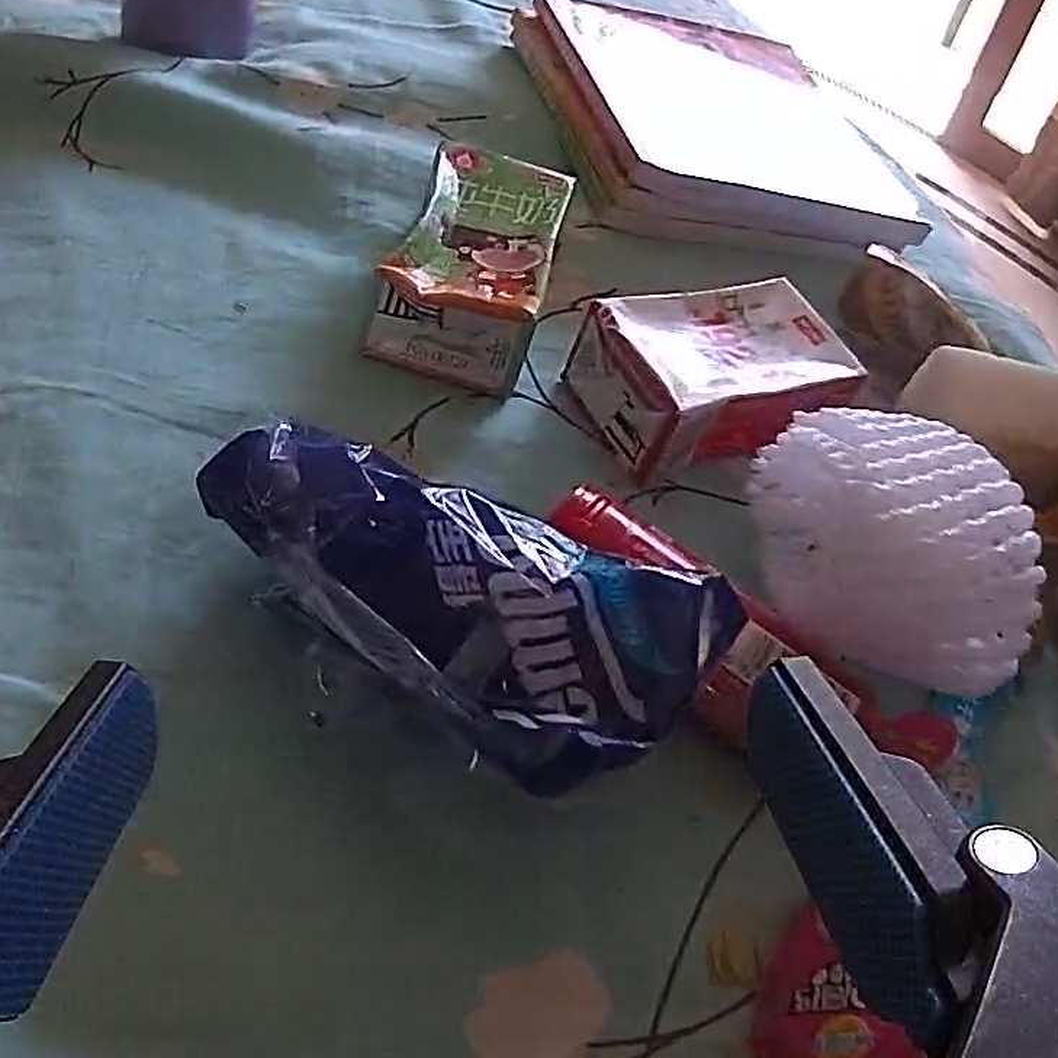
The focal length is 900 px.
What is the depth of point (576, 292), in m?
0.302
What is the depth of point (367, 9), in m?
0.441
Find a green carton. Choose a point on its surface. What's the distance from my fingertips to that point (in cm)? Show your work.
Where the fingertips would meet: at (441, 665), depth ≈ 13.1 cm
Green carton: at (473, 279), depth ≈ 25.1 cm
Ahead = object depth - fingertip depth = 25.1 - 13.1 = 12.0 cm
Right of the fingertips ≈ 0.9 cm
Down from the fingertips ≈ -7.8 cm
Straight-line distance = √(ahead² + right² + down²) = √(12.0² + 0.9² + (-7.8)²) = 14.3 cm
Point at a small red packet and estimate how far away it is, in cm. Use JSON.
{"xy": [829, 1019], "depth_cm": 13.1}
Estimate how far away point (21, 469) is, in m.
0.208
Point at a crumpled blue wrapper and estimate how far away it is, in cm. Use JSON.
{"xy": [488, 613], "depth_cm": 15.7}
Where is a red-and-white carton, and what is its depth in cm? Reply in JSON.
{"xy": [706, 366], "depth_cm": 24.6}
